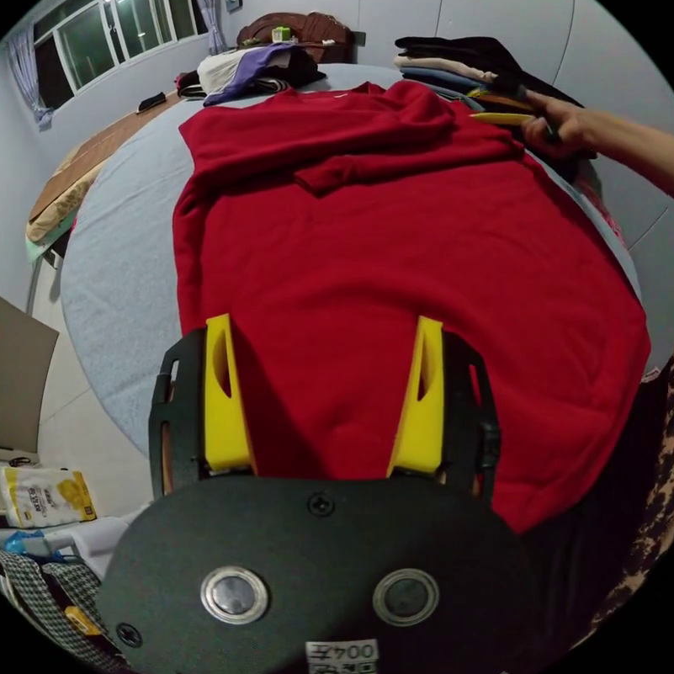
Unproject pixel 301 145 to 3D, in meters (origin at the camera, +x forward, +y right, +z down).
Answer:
(0.195, -0.034, -0.199)

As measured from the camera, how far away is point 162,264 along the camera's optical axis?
0.575ft

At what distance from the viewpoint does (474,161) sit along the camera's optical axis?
0.251 m

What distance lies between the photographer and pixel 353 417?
0.451 feet

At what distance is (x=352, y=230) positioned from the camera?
0.188 m

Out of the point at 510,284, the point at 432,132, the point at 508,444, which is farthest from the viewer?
the point at 432,132

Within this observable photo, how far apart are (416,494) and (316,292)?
5.48 inches

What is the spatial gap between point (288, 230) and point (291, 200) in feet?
0.137

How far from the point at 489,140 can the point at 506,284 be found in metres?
0.341

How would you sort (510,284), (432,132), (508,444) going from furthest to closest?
(432,132) > (510,284) > (508,444)

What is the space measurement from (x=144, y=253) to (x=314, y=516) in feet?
0.854

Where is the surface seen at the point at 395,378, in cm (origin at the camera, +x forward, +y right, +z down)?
(14.7, 3.7, 2.6)

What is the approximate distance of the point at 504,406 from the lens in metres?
0.143

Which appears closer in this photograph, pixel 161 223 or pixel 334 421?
pixel 334 421

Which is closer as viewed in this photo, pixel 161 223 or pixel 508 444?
pixel 508 444

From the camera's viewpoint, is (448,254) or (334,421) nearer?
(334,421)

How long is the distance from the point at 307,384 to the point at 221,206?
190mm

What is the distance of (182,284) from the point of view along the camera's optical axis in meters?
0.157

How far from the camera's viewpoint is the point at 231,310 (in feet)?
0.513

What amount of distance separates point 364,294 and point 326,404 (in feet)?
0.261

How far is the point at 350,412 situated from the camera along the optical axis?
0.138 m

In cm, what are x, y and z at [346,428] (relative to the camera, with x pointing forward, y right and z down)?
(13.5, 0.6, 5.4)

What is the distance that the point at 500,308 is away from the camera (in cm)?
17.0
